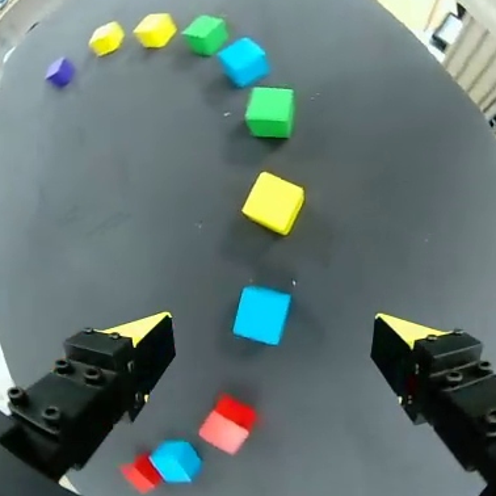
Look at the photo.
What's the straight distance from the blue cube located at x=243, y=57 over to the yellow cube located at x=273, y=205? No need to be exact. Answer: 13 cm.
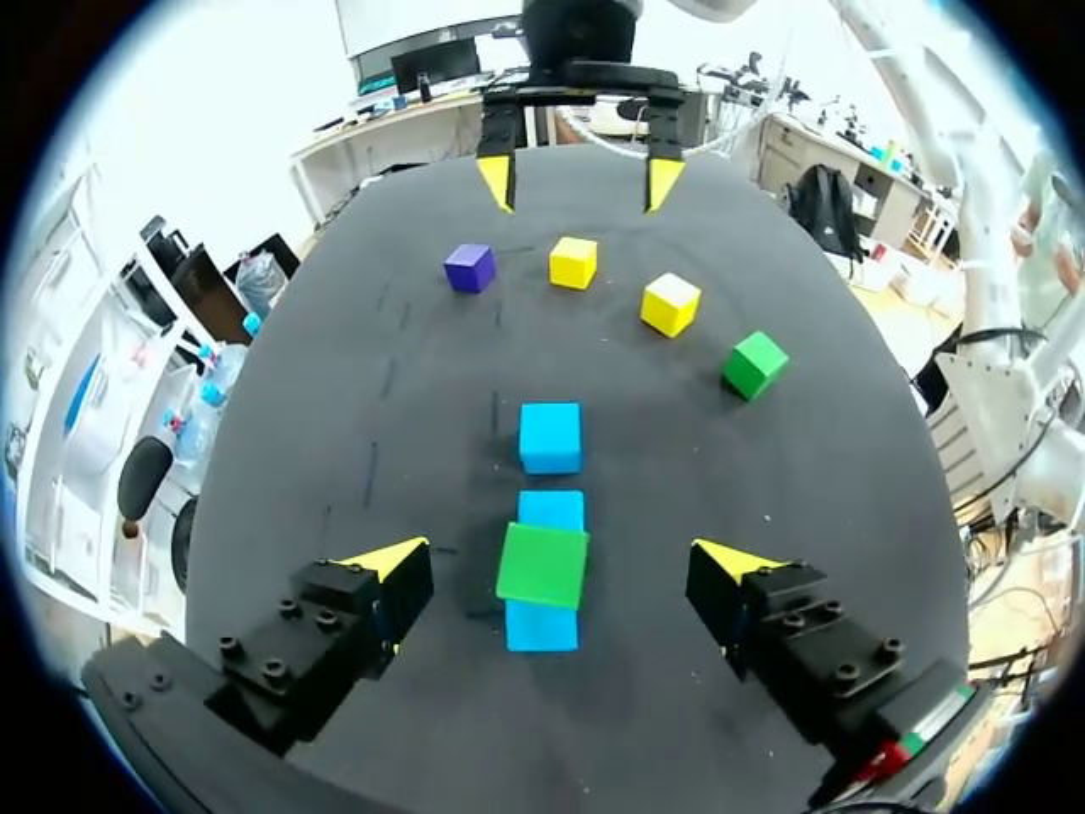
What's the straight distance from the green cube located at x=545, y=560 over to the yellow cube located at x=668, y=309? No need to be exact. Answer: 19 cm.
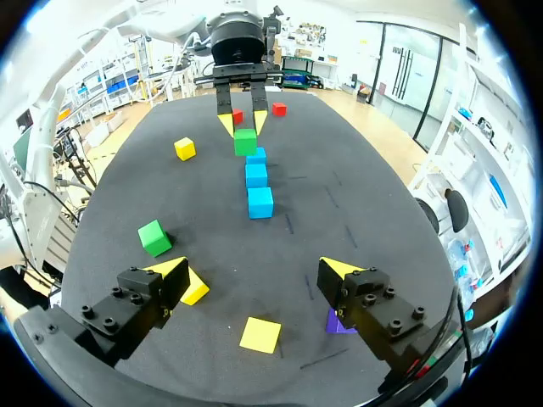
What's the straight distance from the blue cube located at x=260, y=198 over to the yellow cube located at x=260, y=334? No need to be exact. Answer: 16 cm.
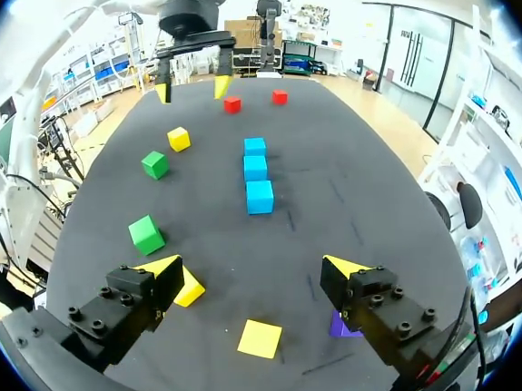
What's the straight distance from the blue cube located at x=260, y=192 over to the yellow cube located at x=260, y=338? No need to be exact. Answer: 16 cm.
